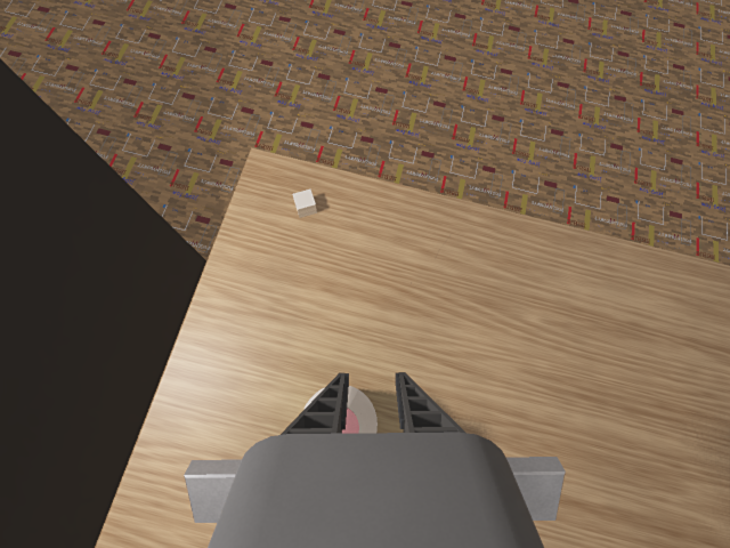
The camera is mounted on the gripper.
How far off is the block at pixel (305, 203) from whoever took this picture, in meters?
0.474
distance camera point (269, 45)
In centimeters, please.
168.9
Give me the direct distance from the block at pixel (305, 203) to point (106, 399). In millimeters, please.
740
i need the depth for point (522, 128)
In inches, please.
63.9
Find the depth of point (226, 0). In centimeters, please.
174.8
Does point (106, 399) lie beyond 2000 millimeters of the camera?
no
